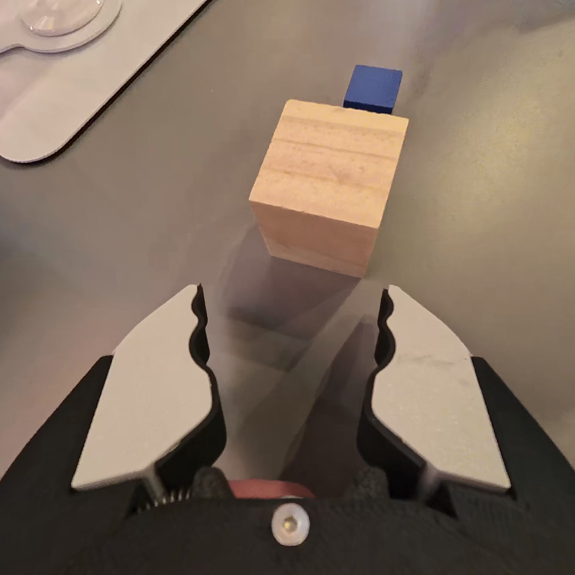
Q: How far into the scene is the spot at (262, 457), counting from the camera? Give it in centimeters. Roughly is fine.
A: 13
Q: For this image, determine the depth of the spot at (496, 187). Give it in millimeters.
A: 168
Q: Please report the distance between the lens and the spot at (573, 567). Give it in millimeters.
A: 44
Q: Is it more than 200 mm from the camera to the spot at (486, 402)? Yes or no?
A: No
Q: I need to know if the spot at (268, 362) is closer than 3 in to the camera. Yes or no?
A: No
